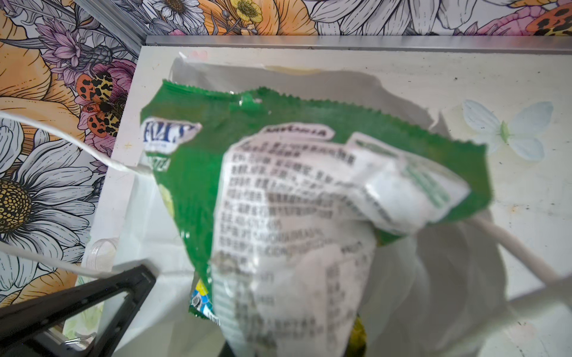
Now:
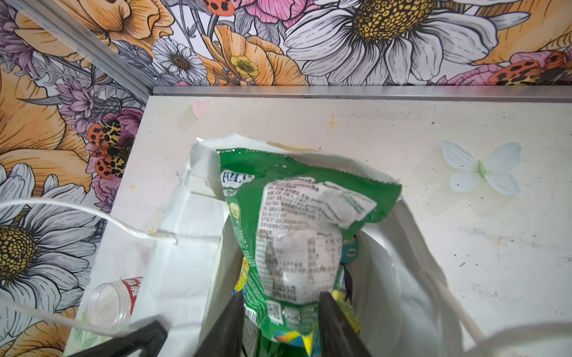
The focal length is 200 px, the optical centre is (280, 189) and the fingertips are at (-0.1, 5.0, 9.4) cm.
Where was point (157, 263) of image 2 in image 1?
[141, 202]
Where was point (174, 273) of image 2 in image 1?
[161, 217]
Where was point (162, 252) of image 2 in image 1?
[146, 190]
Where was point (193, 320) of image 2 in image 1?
[184, 268]
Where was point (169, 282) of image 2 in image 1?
[157, 226]
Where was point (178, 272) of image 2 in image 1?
[165, 216]
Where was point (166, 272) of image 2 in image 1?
[152, 214]
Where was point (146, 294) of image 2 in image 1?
[131, 236]
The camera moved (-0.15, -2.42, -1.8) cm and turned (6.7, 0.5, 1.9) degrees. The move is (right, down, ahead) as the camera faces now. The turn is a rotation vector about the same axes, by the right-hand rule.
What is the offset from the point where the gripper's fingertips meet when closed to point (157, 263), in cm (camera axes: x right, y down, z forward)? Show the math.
Same point in image 1: (141, 202)
Lens distortion: small, but non-square pixels can throw off triangulation
Estimated depth ≈ 14.5 cm
Right of the camera ≈ -8.9 cm
Down from the camera ≈ 5.0 cm
Offset = (right, down, depth) - fingertips = (-8.9, 5.0, 14.5) - (-0.1, 5.0, 9.4) = (-8.8, 0.0, 5.1) cm
If I closed now, would that point be between the fingertips? no
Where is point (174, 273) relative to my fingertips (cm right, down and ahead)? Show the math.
Same point in image 1: (161, 217)
Lens distortion: small, but non-square pixels can throw off triangulation
Estimated depth ≈ 15.1 cm
Right of the camera ≈ -8.0 cm
Down from the camera ≈ 5.9 cm
Offset = (right, down, depth) - fingertips = (-8.0, 5.9, 15.1) - (-0.1, 5.0, 9.4) = (-7.9, 0.9, 5.7) cm
If I closed now, would that point be between the fingertips? no
